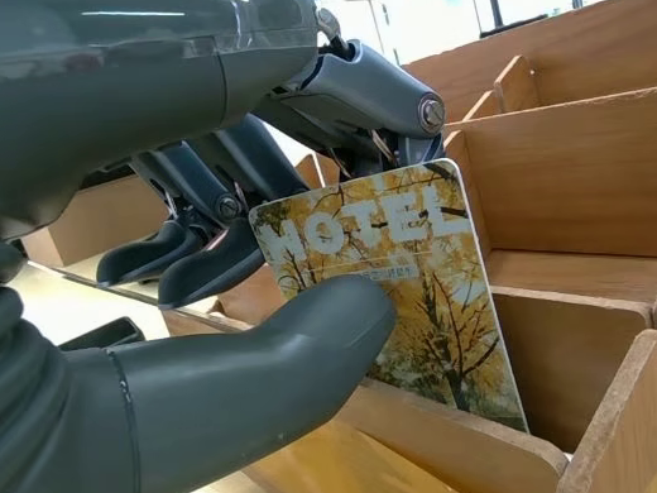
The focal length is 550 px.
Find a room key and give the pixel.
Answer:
(399, 291)

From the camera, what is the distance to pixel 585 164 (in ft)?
0.65

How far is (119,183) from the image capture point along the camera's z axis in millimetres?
1101

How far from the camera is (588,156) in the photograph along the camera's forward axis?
195 mm

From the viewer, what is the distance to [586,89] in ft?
0.75

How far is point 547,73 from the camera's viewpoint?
9.36 inches

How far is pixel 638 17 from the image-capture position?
202mm

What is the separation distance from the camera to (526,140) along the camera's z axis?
209 mm

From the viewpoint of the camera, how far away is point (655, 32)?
0.657 ft

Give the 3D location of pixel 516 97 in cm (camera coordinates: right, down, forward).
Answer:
(8.5, -6.7, 23.5)
